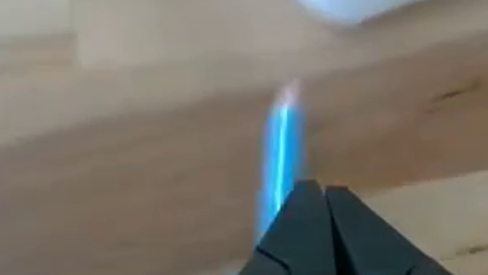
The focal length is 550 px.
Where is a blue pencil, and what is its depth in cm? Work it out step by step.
Pixel: (281, 142)
Endpoints: (262, 161), (304, 166)
Apparent span = √((304 - 262)² + (166 - 161)²) = 42 px
Actual span ≈ 1.0 cm
Distance = focal length × actual span / apparent span = 550 × 1.0 / 42 = 13.1 cm
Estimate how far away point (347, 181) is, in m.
0.132
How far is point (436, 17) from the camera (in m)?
0.159
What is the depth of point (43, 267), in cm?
11.5
